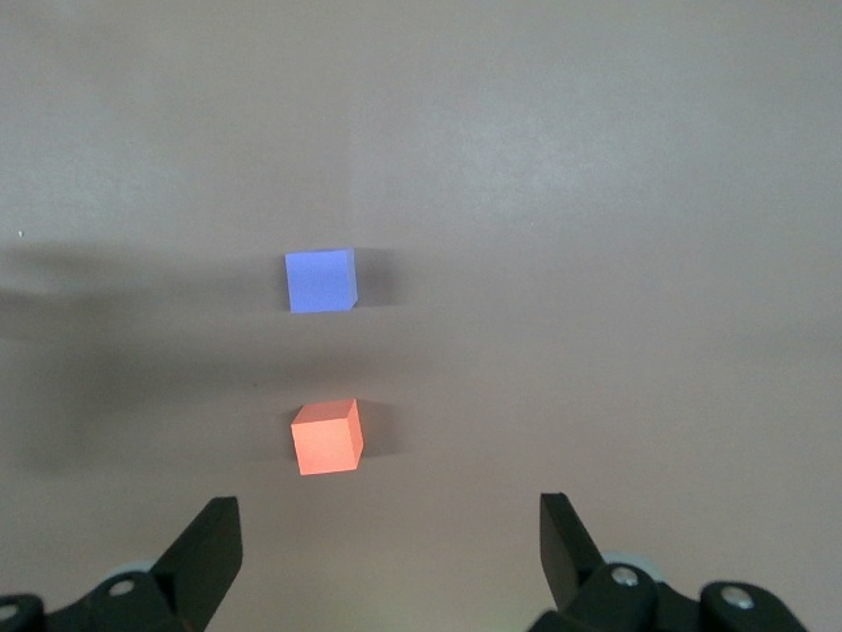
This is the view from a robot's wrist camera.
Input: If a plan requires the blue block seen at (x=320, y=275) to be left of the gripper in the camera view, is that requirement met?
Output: yes
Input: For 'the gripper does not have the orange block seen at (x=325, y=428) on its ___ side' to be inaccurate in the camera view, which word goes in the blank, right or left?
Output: left
